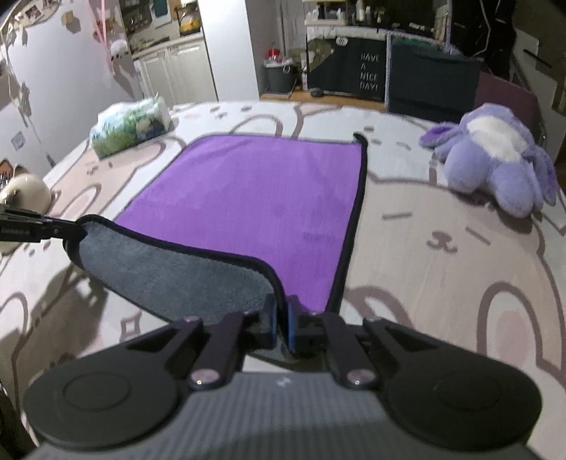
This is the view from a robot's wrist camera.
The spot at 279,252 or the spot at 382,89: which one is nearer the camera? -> It looks like the spot at 279,252 is nearer.
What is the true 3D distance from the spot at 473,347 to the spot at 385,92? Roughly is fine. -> Best guess: 2.0 meters.
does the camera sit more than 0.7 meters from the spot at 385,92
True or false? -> True.
